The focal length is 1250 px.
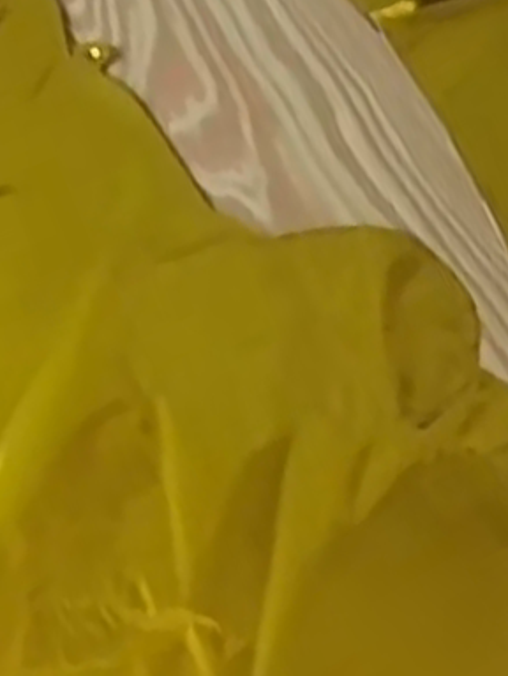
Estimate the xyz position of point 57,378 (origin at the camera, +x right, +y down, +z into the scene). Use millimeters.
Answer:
(-69, 14, 449)

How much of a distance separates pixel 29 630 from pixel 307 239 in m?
0.179

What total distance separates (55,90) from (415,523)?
24.5 centimetres

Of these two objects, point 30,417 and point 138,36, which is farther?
point 138,36

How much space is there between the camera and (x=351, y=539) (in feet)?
1.346

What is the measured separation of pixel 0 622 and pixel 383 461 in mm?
132

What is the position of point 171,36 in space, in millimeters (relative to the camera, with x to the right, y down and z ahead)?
(-37, -136, 553)

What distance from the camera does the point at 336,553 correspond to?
16.06 inches

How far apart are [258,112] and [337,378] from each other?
139mm

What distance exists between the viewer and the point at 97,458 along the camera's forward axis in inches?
16.93

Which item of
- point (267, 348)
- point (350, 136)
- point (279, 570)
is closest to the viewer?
point (279, 570)

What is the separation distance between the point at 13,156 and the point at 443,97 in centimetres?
18.2

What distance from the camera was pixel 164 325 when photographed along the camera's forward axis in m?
0.460

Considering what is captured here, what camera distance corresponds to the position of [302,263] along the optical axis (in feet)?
1.570

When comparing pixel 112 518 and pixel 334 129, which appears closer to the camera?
pixel 112 518

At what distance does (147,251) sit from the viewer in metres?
0.479

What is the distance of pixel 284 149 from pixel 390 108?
0.051 metres

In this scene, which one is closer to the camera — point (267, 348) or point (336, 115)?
point (267, 348)

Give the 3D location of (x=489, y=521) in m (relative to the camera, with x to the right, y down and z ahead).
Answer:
(0.076, 0.059, 0.412)

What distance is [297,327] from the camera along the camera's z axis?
0.459m

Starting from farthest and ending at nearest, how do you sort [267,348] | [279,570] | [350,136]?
[350,136]
[267,348]
[279,570]

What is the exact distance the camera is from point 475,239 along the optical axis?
0.483m

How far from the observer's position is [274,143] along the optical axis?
51.5 cm
